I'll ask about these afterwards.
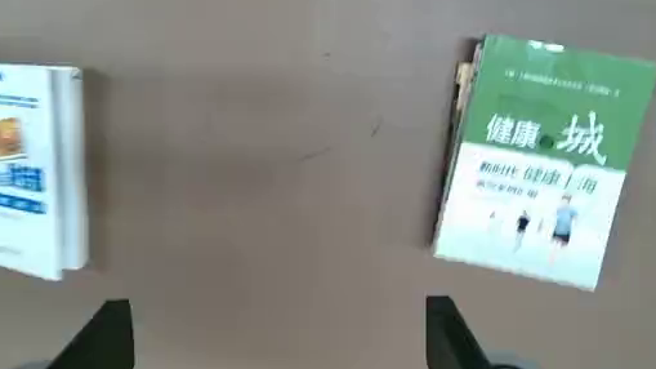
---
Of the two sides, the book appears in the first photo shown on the right.
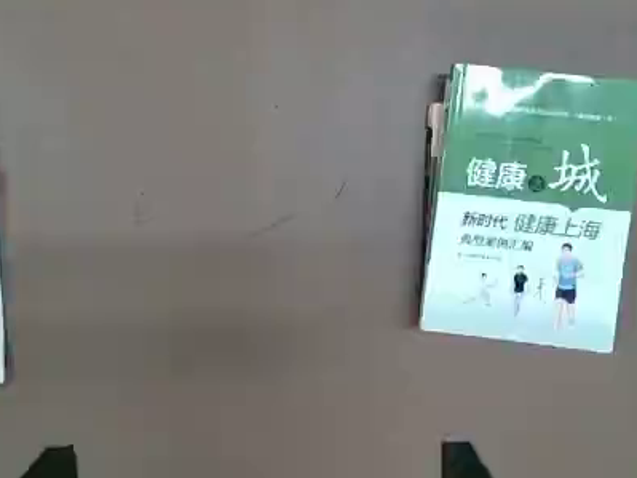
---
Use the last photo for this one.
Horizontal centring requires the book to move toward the left.
